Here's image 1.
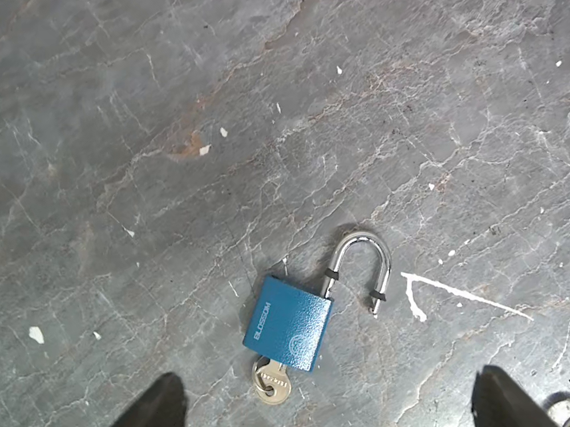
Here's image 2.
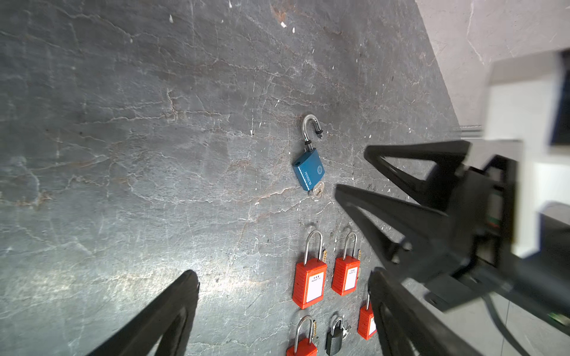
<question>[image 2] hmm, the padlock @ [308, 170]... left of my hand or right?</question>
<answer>Right</answer>
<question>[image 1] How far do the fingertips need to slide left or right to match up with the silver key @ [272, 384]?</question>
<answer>2.8 cm to the left</answer>
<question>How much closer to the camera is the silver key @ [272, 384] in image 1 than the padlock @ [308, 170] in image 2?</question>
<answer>3.6 cm</answer>
